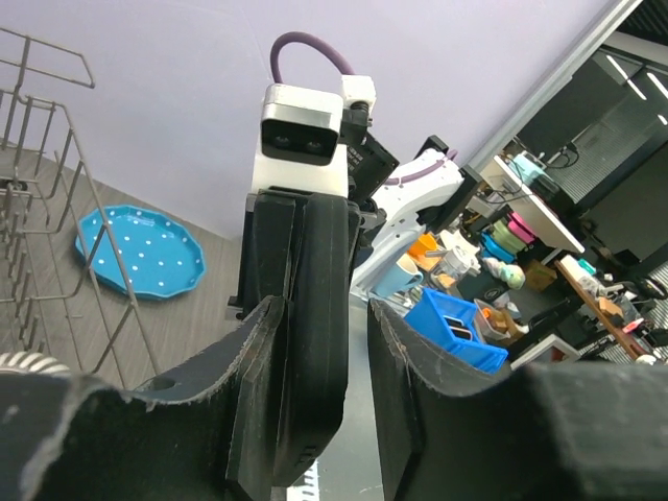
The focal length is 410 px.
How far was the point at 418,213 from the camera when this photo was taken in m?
0.576

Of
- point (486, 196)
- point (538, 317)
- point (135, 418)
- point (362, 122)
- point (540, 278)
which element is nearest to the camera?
point (135, 418)

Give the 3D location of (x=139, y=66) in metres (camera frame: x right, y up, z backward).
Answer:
(-0.320, 0.305, -0.664)

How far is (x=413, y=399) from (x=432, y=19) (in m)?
0.742

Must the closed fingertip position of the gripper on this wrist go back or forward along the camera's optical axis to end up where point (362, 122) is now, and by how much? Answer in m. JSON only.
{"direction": "forward", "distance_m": 0.074}

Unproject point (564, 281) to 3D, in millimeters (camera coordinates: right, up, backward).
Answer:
(2129, -265, -3778)

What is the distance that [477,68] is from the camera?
28.56 inches

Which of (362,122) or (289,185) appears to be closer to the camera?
(362,122)

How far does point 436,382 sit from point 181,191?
813 mm

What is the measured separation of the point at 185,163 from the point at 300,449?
751mm

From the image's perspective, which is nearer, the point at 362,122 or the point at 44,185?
the point at 362,122

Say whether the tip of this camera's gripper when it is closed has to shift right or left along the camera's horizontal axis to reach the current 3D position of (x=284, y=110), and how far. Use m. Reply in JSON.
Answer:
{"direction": "left", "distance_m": 0.023}

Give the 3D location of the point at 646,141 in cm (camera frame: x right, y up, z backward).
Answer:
(304.9, 109.0, -396.2)

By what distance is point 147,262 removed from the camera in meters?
0.646

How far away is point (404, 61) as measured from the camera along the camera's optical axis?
0.704 metres

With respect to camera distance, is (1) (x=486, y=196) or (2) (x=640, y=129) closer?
(1) (x=486, y=196)

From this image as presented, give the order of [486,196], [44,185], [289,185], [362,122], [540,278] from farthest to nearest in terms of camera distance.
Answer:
1. [540,278]
2. [486,196]
3. [44,185]
4. [289,185]
5. [362,122]

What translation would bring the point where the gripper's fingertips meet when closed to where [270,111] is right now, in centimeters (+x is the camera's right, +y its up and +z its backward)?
(-2.9, 9.1, -6.0)

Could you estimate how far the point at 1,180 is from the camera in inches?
22.44

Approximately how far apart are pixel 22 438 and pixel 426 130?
81.9cm

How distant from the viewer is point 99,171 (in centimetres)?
76.1

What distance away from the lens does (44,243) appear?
22.29 inches

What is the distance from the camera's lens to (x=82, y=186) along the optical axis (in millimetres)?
699

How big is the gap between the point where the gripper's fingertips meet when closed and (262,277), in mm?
83

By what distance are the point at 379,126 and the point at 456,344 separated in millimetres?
473

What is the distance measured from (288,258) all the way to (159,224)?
56.9 centimetres

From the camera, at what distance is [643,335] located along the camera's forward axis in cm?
289.4
